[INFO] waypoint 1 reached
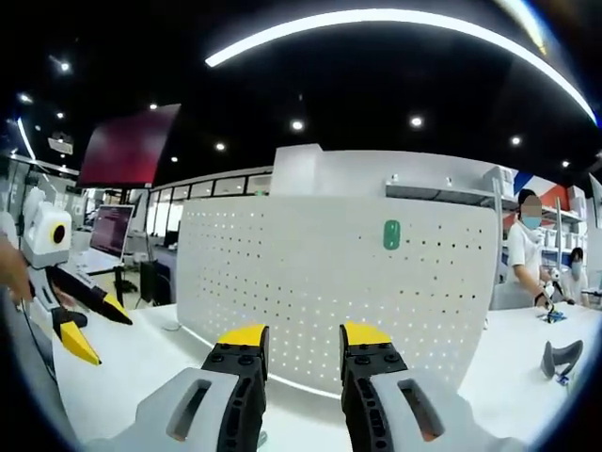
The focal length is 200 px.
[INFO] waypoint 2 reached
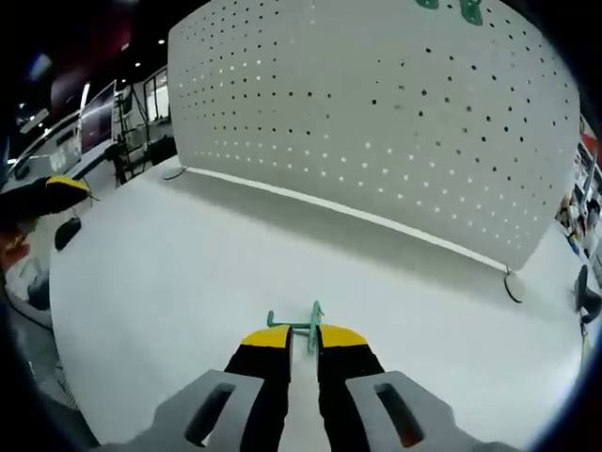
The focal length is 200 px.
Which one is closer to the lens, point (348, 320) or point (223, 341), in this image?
Point (223, 341)
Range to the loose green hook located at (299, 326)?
0.15 metres
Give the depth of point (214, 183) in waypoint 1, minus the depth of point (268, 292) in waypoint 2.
4.27 metres
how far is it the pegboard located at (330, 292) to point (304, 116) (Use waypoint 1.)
2.96 metres
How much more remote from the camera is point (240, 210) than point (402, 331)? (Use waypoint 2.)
0.13 metres
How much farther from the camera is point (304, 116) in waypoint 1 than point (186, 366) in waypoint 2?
2.51 metres
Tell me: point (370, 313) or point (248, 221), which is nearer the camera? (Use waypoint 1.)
Point (370, 313)
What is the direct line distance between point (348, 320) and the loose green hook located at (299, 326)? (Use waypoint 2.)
0.04 metres
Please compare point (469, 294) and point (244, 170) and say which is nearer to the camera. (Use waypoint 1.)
Point (469, 294)
